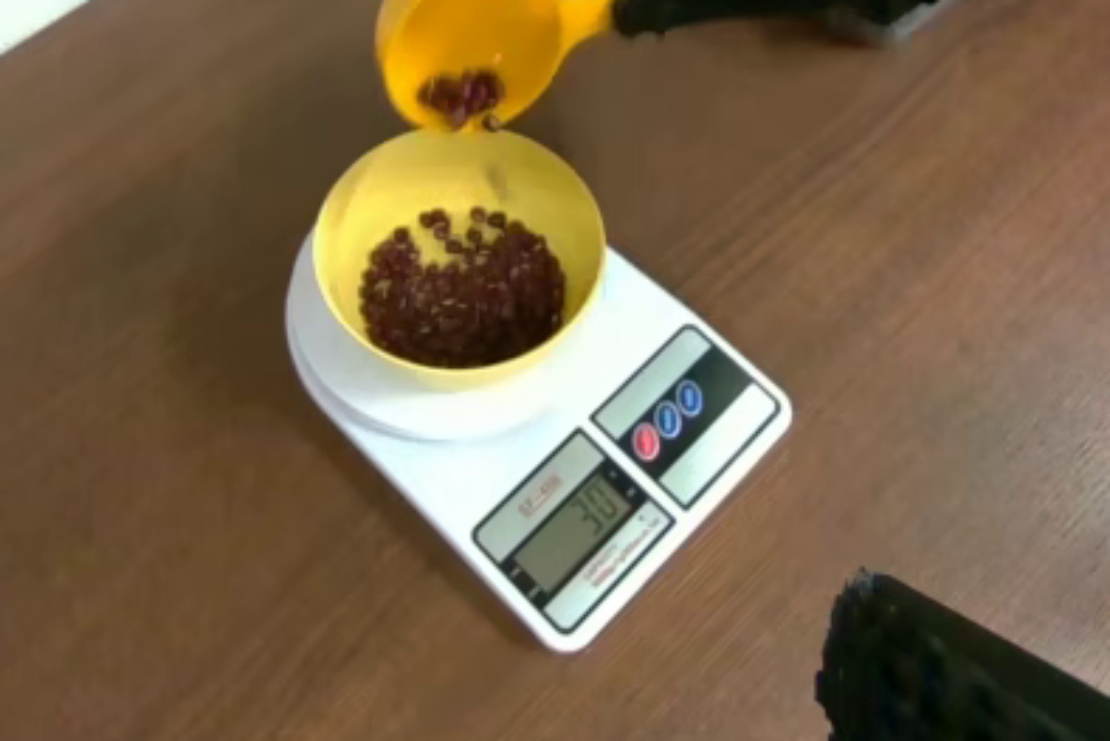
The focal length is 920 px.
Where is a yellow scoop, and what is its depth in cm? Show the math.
Position in the image: (477, 12)
Opposite edges: (378, 15), (561, 61)
Size in pixels = √((561 − 378)² + (61 − 15)²) = 189 px
True size ≈ 6.7 cm
Depth = focal length × true size / size in pixels = 920 × 6.7 / 189 = 32.6 cm
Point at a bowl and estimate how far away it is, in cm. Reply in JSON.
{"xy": [426, 173], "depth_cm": 41.9}
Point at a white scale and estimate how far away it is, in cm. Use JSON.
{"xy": [570, 463], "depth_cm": 39.1}
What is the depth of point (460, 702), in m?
0.366
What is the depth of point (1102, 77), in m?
0.504
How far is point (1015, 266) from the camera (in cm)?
44.9
